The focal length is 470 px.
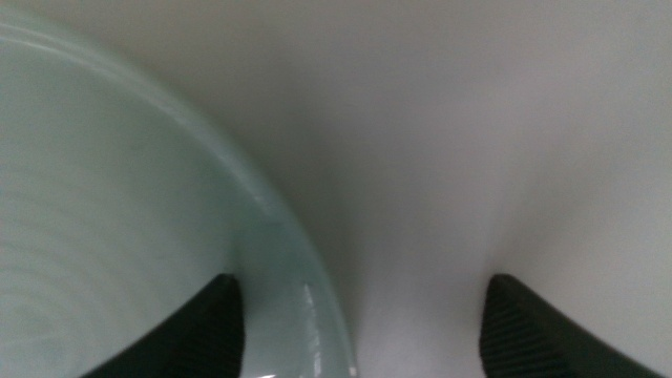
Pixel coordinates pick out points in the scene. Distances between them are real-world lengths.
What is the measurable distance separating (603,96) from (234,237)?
0.089 metres

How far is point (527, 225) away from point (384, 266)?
3.5 centimetres

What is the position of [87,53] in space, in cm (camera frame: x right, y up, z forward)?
(-5.4, 3.1, 10.7)

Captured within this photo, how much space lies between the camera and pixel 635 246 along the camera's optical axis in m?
0.113

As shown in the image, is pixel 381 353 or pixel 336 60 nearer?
pixel 336 60

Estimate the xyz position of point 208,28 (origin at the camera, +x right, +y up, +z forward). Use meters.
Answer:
(-0.027, 0.036, 0.105)

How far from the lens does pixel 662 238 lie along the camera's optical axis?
11.2cm

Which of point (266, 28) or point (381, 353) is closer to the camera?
point (266, 28)

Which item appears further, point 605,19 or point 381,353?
point 381,353

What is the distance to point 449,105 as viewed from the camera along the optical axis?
4.20 inches

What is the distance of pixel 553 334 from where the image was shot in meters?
0.088

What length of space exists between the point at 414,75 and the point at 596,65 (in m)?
0.039

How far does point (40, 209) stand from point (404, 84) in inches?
3.56

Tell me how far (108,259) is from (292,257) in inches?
1.76

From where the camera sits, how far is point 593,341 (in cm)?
8.6

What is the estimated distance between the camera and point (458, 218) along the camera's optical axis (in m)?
0.114

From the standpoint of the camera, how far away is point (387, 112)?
0.107m

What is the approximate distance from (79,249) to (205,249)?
0.031 m

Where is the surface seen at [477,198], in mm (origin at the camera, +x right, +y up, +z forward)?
(35, -2, 113)

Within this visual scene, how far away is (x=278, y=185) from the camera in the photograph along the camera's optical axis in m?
0.114

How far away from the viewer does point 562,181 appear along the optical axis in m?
0.110
